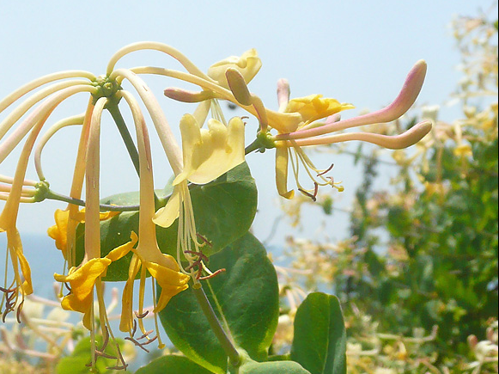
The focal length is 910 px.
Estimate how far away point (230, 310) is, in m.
0.21
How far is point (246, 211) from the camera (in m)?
0.19
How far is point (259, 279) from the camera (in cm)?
21.5
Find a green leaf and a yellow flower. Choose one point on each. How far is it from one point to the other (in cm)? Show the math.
Green leaf: pixel (209, 214), depth ≈ 19.6 cm
Yellow flower: pixel (149, 242), depth ≈ 18.1 cm
Difference across the image ≈ 1.4 cm
Depth difference = 19.6 - 18.1 = 1.5 cm
Straight-line distance = √(difference across the image² + depth difference²) = √(1.4² + 1.5²) = 2.1 cm
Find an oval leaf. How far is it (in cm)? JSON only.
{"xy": [231, 305], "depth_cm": 21.4}
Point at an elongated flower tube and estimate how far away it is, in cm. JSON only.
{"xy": [94, 260], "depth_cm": 17.8}
